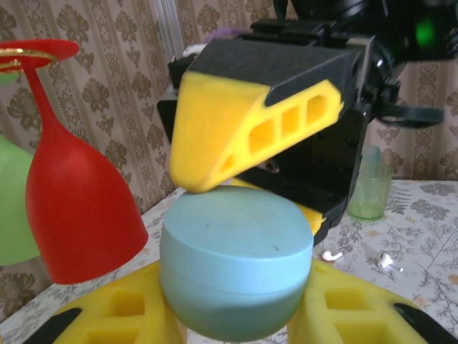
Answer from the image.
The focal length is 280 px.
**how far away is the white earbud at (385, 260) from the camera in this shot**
Close to 39.6 centimetres.

